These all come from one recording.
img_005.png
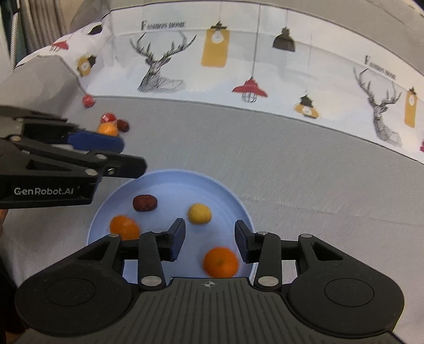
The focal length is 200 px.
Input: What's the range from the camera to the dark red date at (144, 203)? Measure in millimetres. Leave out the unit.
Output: 245
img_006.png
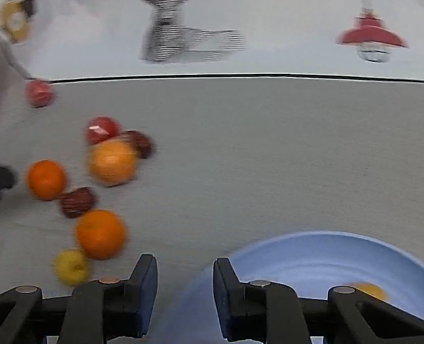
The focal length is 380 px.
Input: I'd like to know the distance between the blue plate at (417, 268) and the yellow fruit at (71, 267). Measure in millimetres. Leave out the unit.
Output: 236
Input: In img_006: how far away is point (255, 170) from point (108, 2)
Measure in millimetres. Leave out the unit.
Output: 348
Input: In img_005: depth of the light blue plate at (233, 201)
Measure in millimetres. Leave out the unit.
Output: 242
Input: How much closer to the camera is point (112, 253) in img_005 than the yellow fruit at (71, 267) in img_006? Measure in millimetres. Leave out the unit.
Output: 183
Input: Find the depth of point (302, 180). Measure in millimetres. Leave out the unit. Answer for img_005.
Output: 289
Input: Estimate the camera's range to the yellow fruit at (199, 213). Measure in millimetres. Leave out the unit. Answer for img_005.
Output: 232
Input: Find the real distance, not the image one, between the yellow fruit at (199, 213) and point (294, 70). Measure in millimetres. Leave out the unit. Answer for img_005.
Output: 407
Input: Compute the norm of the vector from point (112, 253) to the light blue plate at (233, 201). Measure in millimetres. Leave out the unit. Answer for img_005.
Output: 184
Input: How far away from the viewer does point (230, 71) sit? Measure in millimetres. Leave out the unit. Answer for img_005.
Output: 429
